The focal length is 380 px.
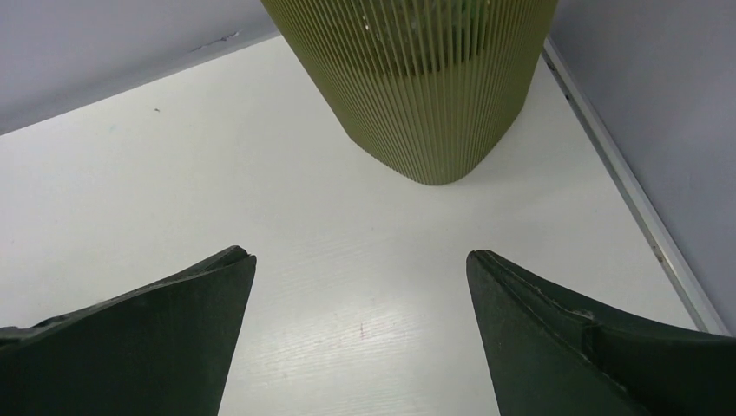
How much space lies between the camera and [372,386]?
37.1 cm

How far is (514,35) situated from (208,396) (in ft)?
0.900

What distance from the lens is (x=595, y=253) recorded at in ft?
1.218

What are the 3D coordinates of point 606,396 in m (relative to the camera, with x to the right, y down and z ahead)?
(0.042, 0.033, 0.065)

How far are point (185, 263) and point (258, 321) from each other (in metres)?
0.135

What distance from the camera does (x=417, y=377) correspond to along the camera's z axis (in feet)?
1.198

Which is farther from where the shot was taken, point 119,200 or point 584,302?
point 119,200

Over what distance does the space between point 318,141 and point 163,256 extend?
0.254m

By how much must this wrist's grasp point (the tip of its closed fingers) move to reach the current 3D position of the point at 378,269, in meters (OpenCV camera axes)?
(0.018, 0.051, 0.267)

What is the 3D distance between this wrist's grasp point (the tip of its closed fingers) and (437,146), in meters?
0.226

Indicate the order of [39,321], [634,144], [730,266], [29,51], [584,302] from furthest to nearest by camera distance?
[29,51]
[39,321]
[634,144]
[730,266]
[584,302]

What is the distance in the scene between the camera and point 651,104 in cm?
38.1

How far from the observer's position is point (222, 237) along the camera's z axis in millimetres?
480

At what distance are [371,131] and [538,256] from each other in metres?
0.216

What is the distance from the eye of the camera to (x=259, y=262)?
17.87 inches

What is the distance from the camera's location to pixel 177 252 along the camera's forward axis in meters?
0.487

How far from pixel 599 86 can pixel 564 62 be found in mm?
64

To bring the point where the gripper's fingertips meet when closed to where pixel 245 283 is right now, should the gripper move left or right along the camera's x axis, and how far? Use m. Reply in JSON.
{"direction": "left", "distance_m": 0.043}

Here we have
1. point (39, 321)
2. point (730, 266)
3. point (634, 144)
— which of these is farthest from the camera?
point (39, 321)

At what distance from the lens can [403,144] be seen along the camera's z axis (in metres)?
0.375

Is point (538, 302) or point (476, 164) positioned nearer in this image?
point (538, 302)

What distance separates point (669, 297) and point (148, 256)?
0.589 m

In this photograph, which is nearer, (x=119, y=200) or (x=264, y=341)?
(x=264, y=341)

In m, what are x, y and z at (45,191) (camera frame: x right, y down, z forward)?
(-0.508, -0.023, 0.588)

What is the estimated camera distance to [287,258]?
446 mm

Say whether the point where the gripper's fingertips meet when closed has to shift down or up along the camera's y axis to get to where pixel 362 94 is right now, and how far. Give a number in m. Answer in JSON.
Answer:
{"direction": "up", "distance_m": 0.112}

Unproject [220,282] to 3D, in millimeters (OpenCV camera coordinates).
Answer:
(-45, 24, 116)
